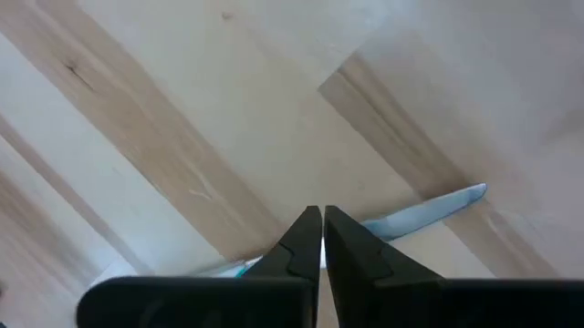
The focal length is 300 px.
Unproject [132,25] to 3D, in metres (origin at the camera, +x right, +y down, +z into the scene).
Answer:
(-0.074, -0.065, 0.136)

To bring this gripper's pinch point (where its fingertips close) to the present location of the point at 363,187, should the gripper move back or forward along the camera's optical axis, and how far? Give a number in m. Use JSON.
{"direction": "forward", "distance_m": 0.027}

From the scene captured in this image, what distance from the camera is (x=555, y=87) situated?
0.117 metres

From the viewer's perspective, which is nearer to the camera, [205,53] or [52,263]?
[205,53]

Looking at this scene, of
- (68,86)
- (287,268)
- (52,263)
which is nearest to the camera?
(287,268)

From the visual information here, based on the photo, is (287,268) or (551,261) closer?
(287,268)

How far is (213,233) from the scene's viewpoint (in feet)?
0.494

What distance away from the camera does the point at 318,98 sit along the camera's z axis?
0.430 ft

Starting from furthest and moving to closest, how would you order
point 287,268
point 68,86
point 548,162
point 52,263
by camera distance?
1. point 52,263
2. point 68,86
3. point 548,162
4. point 287,268

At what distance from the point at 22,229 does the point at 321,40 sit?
0.630 feet

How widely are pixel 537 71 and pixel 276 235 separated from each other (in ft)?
0.430

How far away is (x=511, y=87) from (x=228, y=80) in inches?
4.70

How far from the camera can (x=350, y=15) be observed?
0.123 metres

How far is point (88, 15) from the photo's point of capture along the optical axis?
138 mm

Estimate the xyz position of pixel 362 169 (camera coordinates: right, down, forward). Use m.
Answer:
(0.031, 0.002, 0.134)

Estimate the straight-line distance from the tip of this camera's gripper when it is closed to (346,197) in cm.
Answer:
3.2

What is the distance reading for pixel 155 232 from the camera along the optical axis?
15.5cm

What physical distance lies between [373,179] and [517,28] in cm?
8.1

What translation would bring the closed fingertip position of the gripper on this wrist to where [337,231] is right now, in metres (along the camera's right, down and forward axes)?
(0.002, 0.000, -0.025)

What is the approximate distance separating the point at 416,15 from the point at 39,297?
0.249m

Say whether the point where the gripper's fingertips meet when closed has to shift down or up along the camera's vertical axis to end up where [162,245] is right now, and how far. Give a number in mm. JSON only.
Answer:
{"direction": "down", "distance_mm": 24}

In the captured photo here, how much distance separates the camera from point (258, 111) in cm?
13.6

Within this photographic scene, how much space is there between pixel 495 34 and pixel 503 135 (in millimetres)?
41

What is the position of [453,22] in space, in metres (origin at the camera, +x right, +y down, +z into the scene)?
(0.064, -0.057, 0.118)

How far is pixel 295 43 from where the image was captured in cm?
12.8

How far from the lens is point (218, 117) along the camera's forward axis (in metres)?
0.139
